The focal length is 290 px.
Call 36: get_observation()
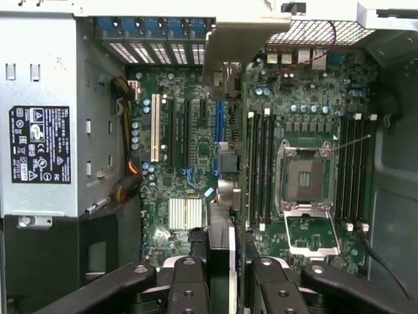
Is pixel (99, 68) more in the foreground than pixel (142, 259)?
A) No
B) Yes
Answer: B)
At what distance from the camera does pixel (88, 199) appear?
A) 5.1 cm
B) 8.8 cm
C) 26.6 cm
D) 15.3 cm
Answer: C)
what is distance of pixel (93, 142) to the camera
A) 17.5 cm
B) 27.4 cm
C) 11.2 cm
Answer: B)
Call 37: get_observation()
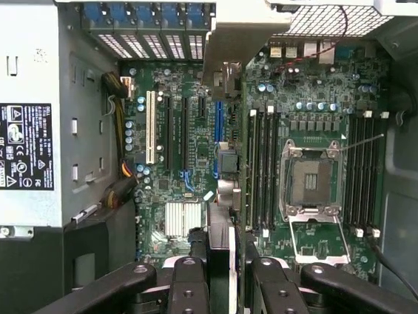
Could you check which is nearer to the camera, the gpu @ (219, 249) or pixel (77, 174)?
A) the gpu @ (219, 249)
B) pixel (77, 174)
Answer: A)
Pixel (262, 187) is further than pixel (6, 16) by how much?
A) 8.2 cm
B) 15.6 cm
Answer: B)
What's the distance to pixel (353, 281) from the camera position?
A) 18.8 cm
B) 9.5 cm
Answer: B)
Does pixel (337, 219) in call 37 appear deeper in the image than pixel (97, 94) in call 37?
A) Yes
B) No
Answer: A)
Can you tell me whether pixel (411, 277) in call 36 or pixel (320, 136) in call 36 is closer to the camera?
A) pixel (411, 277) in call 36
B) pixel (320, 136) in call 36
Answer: A)
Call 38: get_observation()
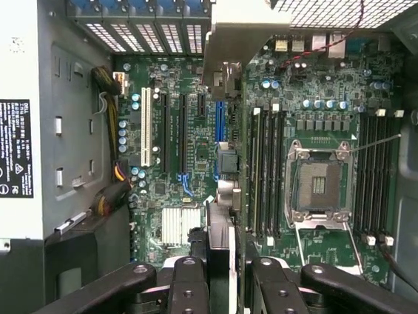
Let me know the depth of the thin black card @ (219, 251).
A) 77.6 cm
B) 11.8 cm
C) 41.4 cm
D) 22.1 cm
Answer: B)
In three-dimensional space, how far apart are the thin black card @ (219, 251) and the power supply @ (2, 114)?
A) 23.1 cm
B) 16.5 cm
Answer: B)
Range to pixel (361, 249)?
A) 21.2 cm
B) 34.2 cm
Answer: B)
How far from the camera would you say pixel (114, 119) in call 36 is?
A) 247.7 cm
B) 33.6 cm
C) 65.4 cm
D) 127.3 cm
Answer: B)
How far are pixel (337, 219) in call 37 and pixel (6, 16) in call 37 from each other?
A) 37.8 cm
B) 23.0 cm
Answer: A)
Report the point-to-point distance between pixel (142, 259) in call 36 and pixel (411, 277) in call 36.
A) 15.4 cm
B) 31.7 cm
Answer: B)
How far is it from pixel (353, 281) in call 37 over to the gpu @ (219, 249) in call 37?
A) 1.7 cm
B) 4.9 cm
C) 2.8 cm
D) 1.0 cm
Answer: B)
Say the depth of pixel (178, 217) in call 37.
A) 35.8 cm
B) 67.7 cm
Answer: A)
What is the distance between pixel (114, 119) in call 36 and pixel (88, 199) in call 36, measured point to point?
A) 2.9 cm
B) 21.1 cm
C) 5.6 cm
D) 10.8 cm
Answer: D)
